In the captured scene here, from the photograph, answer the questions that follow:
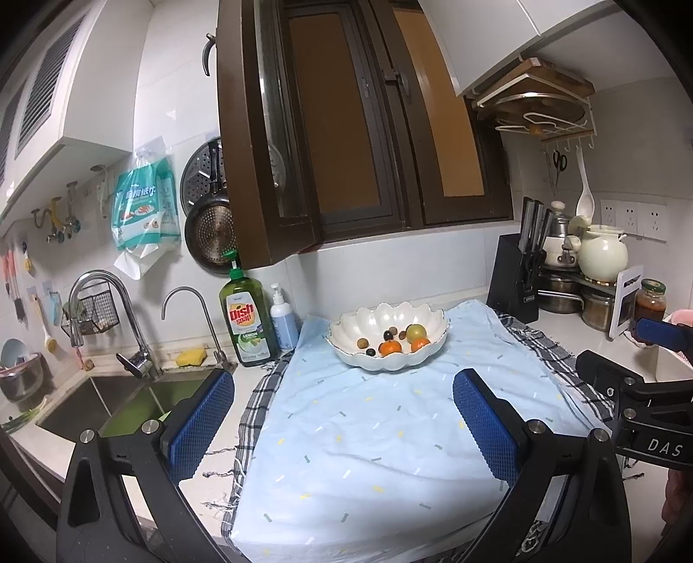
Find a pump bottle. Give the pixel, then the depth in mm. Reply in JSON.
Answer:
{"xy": [284, 320], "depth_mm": 662}

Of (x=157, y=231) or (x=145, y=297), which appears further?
(x=145, y=297)

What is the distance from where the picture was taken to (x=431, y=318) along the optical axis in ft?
2.093

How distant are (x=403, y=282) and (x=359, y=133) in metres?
0.502

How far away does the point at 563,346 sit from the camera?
0.447 meters

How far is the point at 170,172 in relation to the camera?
58.6 cm

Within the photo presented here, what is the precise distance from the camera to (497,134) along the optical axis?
0.688 meters

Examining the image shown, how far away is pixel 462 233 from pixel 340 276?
379 millimetres

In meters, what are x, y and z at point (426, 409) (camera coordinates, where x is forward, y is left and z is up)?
(0.400, -0.138, -0.192)

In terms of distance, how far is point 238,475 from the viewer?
0.307m

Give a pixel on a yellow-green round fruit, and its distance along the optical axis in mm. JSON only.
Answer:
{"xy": [415, 332], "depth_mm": 590}

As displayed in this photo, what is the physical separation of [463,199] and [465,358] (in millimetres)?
509

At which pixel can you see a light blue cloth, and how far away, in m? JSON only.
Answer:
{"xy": [368, 433], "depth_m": 0.375}

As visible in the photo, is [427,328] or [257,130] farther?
[427,328]

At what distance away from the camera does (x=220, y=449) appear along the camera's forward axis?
0.360 metres

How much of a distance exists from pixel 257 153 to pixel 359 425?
1.565 feet

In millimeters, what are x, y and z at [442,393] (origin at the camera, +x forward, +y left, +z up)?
(429, -177, -176)

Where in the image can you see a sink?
(108, 407)

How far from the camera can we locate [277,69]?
510 mm

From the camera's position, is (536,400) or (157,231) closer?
(536,400)

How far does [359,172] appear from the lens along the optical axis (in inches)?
31.09

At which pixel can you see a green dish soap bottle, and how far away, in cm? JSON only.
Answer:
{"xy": [246, 320], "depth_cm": 61.2}

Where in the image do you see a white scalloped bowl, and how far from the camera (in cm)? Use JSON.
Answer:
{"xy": [341, 328], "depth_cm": 66.7}
